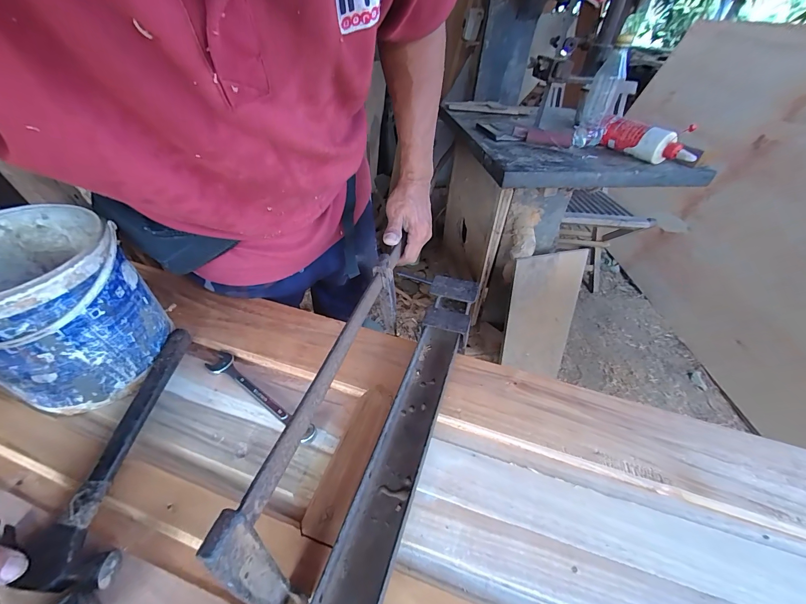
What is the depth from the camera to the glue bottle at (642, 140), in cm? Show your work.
Edges: (604, 131), (699, 157)
Physical span across the line of sight ≈ 22.3 cm
Span in pixels = √((699 - 604)² + (157 - 131)²) = 98 px
Focal length ≈ 340 px
Distance = focal length · physical span / span in pixels = 340 · 22.3 / 98 = 77.4 cm
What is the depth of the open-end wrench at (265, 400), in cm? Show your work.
Edges: (216, 359), (315, 436)
Physical span across the line of sight ≈ 16.1 cm
Span in pixels = √((315 - 216)² + (436 - 359)²) = 125 px
Distance = focal length · physical span / span in pixels = 340 · 16.1 / 125 = 43.8 cm
